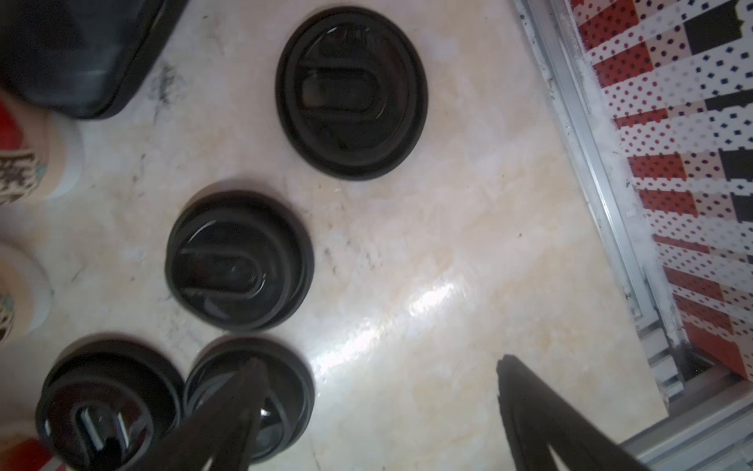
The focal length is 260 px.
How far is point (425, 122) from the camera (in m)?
0.168
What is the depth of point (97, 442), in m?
0.176
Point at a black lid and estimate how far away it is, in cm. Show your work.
Position in the image: (351, 79)
Opposite edges: (276, 93), (427, 93)
Size in pixels = 427 - 276 = 151 px
Real size: about 8.7 cm
Distance from the camera = focal length * real size / size in pixels = 260 * 8.7 / 151 = 15.0 cm
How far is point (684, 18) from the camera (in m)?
0.154
